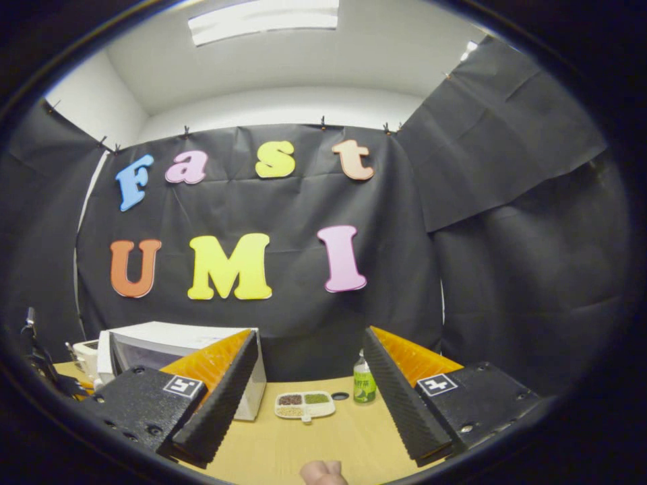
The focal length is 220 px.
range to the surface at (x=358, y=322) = 815 mm
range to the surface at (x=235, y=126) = 1005 mm
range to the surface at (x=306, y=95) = 1538 mm
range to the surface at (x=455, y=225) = 796 mm
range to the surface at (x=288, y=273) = 826 mm
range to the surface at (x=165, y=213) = 791 mm
